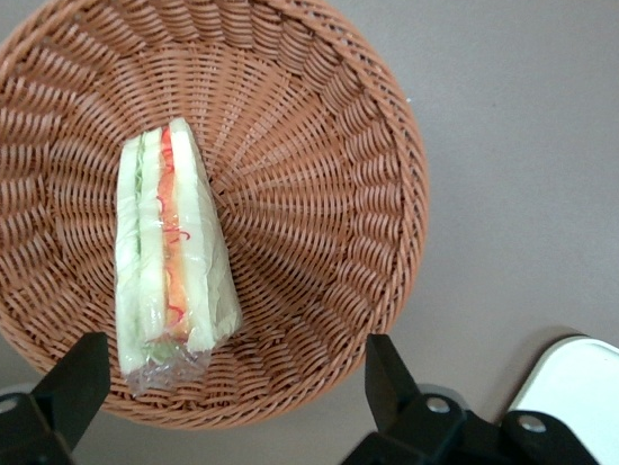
Question: As the wrist camera sees it, which direction, left or right, takes the gripper away from contact with the sandwich @ (170, 251)?
Answer: right

Question: Suppose the planner flips the frame vertically. Which side, right or left, holds the sandwich @ (170, 251)?
Answer: left

Question: If a printed copy of the photo were rotated by 180 degrees once, where would the tray @ (585, 386) be, left or right?
Answer: left

